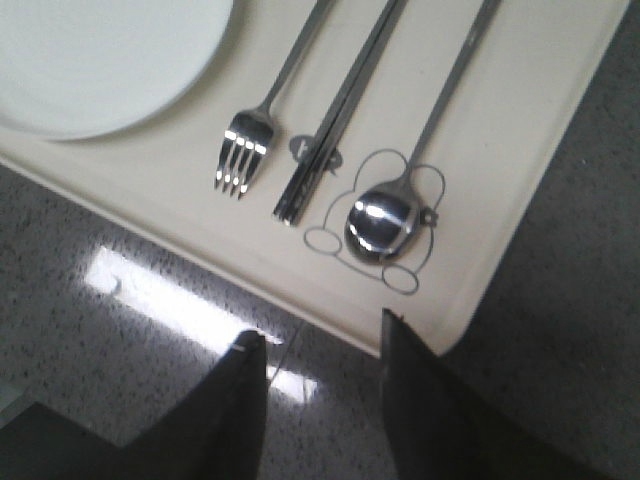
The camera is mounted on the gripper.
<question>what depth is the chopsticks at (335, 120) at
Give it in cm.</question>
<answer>~27.6cm.</answer>
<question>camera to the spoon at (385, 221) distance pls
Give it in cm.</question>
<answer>~25.8cm.</answer>
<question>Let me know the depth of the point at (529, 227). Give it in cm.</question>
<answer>~26.5cm.</answer>
